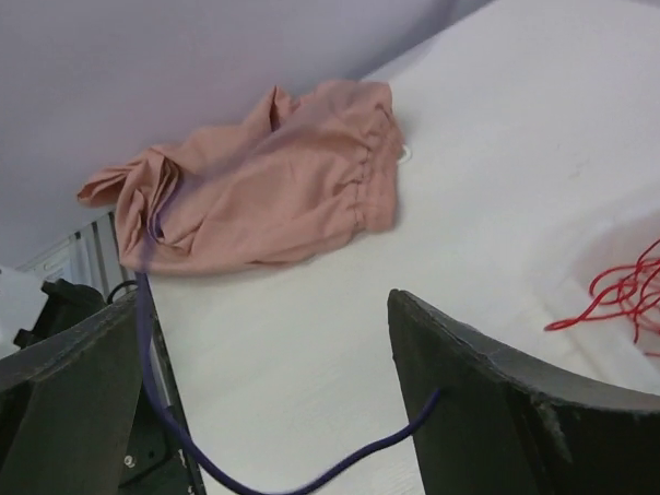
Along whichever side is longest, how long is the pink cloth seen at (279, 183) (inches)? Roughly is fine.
15 in
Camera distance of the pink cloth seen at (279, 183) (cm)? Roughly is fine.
53 cm
